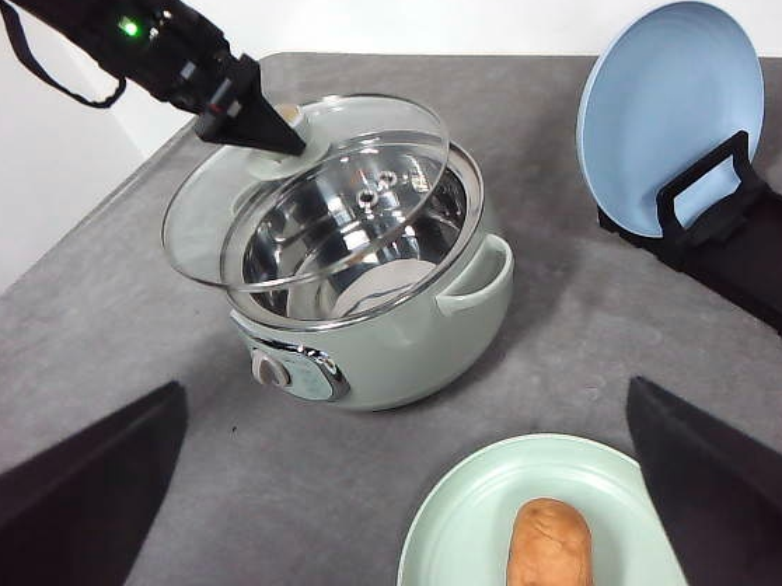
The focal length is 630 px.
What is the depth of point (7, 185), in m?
1.45
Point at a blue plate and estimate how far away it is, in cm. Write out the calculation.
Location: (673, 87)
Edges: (586, 182), (748, 42)
Apparent size = √((748 − 586)² + (182 − 42)²) = 214 px
Physical size ≈ 19.4 cm
Distance from the camera = focal length × physical size ÷ apparent size = 630 × 19.4 ÷ 214 = 57.1 cm
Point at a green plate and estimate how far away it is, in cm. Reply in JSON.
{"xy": [458, 536], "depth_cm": 45.6}
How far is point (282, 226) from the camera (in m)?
0.61
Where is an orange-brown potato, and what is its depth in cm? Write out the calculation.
Location: (552, 536)
Edges: (512, 541), (590, 541)
Apparent size = 590 − 512 = 78 px
Physical size ≈ 4.8 cm
Distance from the camera = focal length × physical size ÷ apparent size = 630 × 4.8 ÷ 78 = 38.8 cm
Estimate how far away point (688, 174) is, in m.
0.54
